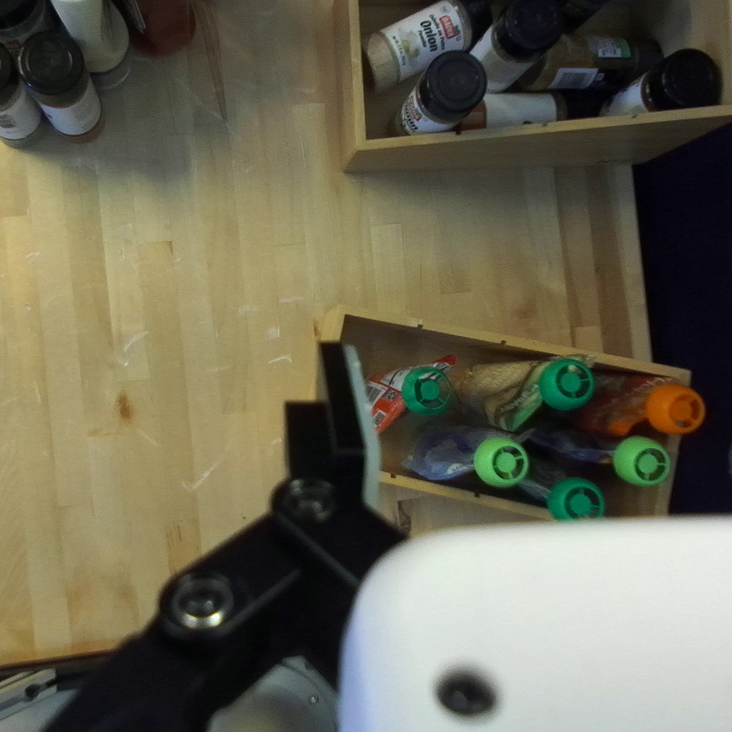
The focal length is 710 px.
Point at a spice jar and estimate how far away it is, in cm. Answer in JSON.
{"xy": [51, 64], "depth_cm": 48.0}
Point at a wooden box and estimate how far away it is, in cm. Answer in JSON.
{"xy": [512, 143], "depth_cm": 54.7}
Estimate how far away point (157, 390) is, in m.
0.592
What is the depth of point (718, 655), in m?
0.070
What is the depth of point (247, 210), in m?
0.601
